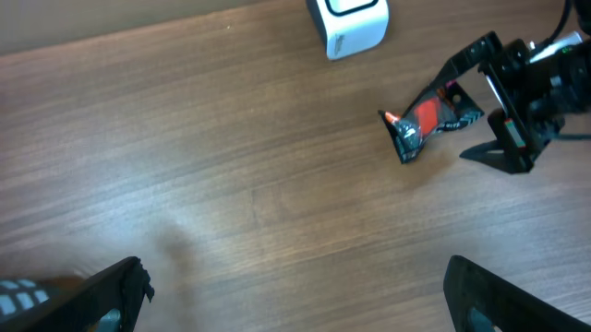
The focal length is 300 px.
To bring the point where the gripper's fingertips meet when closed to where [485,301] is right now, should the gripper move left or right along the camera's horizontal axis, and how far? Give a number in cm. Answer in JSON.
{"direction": "right", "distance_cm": 4.9}

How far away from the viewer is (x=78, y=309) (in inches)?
2.65

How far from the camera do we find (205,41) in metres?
0.446

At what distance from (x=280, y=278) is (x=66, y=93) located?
400mm

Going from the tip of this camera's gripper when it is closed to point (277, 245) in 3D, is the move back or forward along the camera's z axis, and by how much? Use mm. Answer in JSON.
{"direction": "forward", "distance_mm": 287}

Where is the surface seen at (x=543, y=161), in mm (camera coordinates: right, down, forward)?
(340, -7, 407)

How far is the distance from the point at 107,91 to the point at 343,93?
339 millimetres

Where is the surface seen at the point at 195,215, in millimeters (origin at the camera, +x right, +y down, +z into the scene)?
(-132, 64, 390)

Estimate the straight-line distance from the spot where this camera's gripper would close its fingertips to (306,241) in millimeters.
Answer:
295

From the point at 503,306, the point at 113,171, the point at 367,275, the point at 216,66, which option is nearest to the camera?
the point at 503,306

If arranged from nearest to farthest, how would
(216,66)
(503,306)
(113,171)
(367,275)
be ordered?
(503,306) < (367,275) < (113,171) < (216,66)

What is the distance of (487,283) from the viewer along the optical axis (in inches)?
2.93

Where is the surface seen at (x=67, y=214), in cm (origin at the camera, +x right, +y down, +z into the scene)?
(-30.1, 6.3, 39.0)

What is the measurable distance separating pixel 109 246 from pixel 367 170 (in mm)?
350

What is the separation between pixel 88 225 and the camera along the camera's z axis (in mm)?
387

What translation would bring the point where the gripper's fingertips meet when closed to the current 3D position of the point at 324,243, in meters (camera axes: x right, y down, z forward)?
(0.037, 0.065, 0.287)

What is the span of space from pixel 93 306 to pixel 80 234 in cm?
39.2

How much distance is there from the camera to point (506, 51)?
0.283m

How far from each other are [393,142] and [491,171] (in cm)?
14.0

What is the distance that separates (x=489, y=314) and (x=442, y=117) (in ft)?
1.214

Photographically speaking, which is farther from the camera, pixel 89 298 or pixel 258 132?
pixel 258 132

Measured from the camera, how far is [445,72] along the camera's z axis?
31.5cm

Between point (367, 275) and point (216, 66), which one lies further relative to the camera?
point (216, 66)

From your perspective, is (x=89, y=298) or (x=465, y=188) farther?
(x=465, y=188)

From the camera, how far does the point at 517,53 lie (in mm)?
287

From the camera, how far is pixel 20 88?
0.430m

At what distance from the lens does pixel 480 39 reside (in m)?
0.301
